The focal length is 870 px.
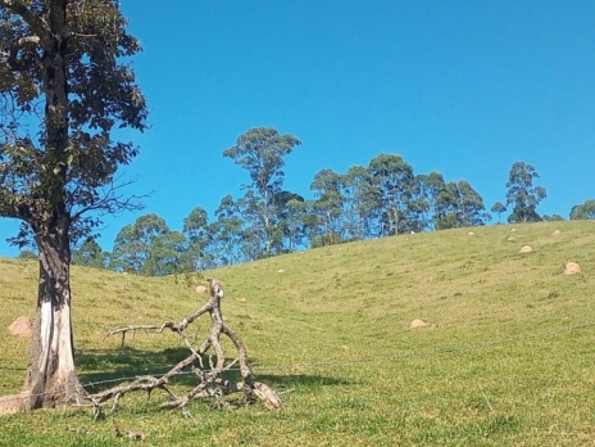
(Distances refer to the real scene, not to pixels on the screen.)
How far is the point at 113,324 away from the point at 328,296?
1914 cm

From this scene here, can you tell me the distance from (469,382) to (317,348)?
1107cm

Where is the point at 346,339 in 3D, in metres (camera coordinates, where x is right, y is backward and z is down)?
(1.80, -32.74, 4.35)

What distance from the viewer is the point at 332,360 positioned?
84.8 feet

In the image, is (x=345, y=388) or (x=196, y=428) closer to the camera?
(x=196, y=428)

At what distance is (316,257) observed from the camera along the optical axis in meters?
64.7

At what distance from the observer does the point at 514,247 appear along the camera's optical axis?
5335 centimetres

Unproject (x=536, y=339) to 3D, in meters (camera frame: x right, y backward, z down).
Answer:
(7.14, -26.93, 3.52)

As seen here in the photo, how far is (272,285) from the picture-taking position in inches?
2165

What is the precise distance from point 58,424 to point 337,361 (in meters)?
11.3

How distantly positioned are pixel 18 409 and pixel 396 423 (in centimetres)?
768

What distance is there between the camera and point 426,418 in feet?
46.8

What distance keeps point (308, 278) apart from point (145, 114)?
3622cm

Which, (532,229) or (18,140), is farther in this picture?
(532,229)

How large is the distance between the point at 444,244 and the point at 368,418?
46.2 meters

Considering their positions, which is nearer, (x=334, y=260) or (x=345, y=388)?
(x=345, y=388)

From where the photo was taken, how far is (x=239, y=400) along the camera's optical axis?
55.6 ft

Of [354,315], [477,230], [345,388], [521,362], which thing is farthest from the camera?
[477,230]

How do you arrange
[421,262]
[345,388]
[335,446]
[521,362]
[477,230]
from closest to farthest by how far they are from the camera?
[335,446] → [345,388] → [521,362] → [421,262] → [477,230]

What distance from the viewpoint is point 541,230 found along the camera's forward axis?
2306 inches

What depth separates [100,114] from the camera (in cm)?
2070

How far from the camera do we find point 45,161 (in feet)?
56.5

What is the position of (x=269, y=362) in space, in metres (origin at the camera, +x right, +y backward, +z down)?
(-0.83, -25.63, 4.11)
